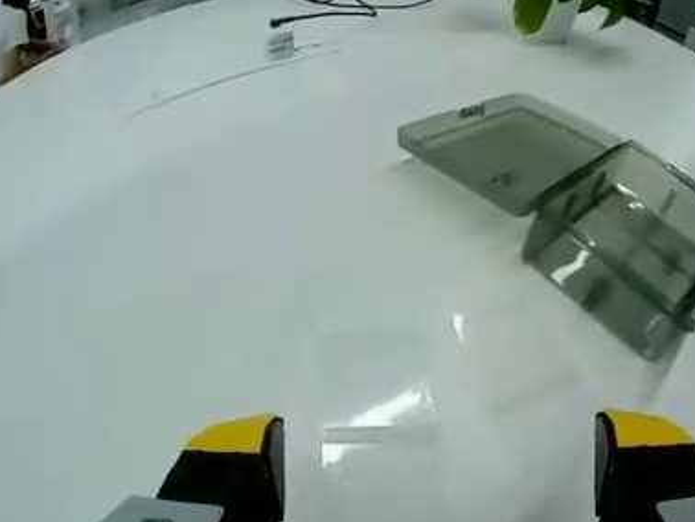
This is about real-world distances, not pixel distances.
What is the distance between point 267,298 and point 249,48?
1.434ft

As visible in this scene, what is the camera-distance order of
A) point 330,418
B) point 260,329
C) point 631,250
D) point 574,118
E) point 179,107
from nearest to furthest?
point 330,418
point 260,329
point 631,250
point 574,118
point 179,107

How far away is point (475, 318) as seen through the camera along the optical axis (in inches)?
7.86

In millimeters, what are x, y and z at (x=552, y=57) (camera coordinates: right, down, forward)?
(329, -348, 520)

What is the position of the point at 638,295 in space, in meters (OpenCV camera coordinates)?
(0.146, 0.019, 0.155)

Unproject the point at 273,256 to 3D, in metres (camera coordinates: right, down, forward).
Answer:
(-0.045, -0.003, 0.232)

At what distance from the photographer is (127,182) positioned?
28.7 cm

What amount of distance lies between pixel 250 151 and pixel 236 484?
0.27 meters

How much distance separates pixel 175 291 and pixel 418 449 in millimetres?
159

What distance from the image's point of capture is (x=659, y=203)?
246 millimetres

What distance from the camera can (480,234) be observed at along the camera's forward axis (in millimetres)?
241

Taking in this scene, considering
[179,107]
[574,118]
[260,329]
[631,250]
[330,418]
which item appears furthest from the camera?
[179,107]

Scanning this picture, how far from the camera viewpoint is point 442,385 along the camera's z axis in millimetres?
176

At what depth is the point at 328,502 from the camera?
142 millimetres

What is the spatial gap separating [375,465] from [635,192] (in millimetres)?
299

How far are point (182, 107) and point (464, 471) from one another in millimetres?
411

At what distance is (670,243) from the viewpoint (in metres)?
0.23

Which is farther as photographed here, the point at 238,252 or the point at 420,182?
the point at 420,182

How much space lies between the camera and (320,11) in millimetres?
637

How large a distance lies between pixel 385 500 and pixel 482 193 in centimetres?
18.1

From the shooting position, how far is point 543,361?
18.0cm

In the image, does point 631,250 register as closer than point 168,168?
Yes

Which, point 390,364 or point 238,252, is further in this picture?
point 238,252
